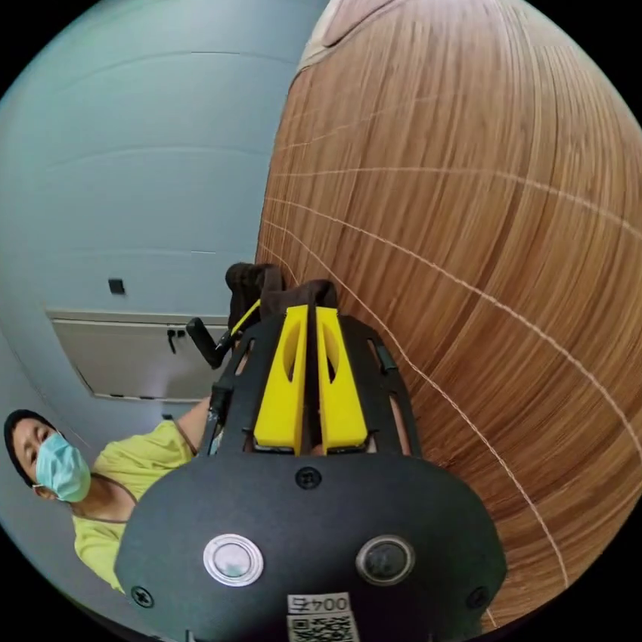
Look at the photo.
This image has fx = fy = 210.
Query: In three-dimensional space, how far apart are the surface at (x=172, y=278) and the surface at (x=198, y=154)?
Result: Approximately 85.5 cm
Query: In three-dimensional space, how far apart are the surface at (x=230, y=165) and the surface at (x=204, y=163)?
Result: Approximately 16.1 cm
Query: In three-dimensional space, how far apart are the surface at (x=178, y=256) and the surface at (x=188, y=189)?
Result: Approximately 45.9 cm
